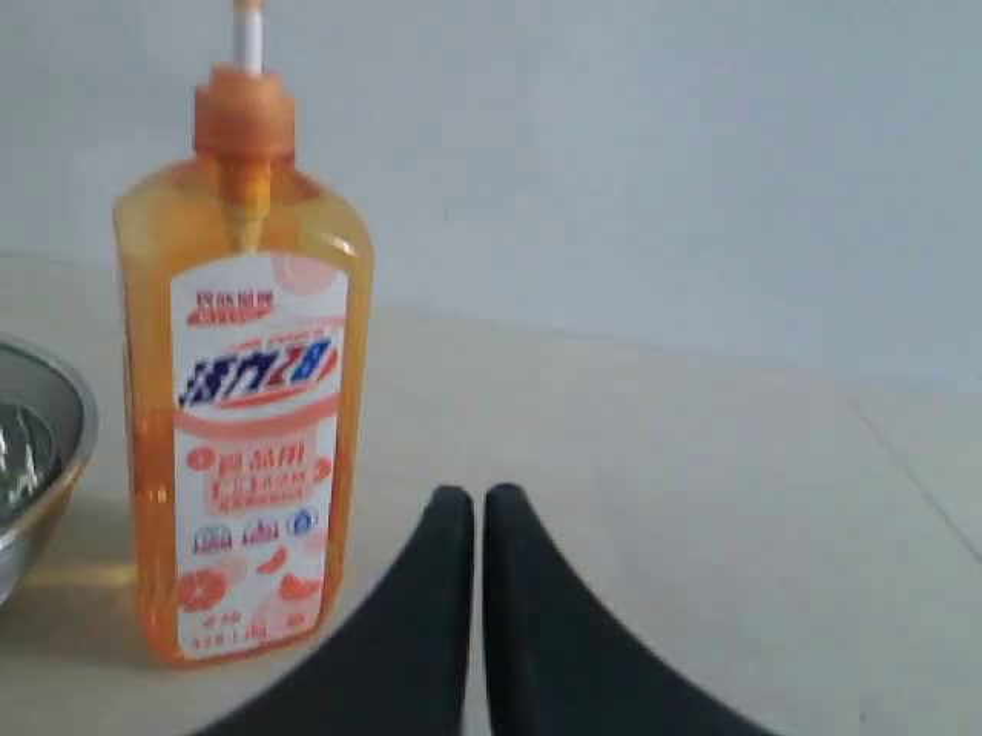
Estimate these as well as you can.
**Question:** wondering how long the bottle is
(Unit: centimetres)
**Answer:** 24.6 cm or so.

**Question:** I'd like the distance from the camera to the bottle. (Unit: centimetres)
**Answer:** It's 29.5 cm away.

